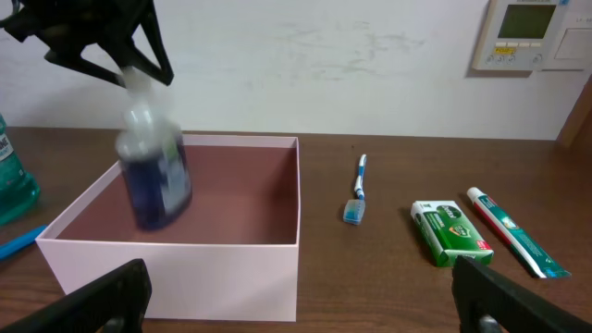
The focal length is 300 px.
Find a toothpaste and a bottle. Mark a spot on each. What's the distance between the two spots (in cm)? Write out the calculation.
Toothpaste: pixel (543, 266), depth ≈ 30.9 cm
Bottle: pixel (149, 144), depth ≈ 29.2 cm
Difference across the image ≈ 42.0 cm
Depth difference = 30.9 - 29.2 = 1.7 cm
Straight-line distance = sqrt(difference across the image^2 + depth difference^2) = sqrt(42.0^2 + 1.7^2) = 42.0 cm
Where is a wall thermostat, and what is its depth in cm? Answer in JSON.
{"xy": [523, 22], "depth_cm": 50.6}
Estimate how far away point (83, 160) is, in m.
0.506
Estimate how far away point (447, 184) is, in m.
0.466
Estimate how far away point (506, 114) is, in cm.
60.5
